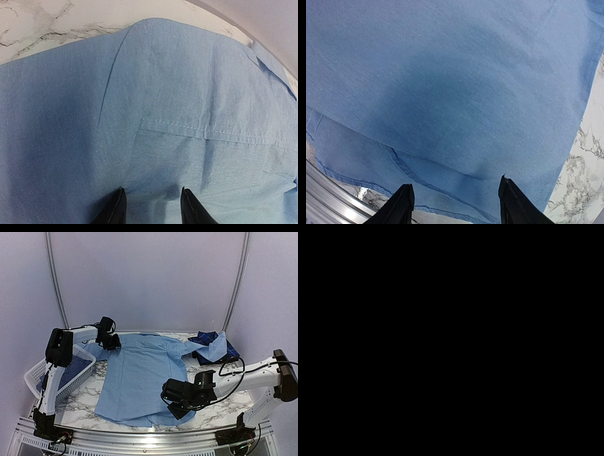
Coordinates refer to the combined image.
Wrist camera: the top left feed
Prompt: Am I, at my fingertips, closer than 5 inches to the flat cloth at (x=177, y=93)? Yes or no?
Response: Yes.

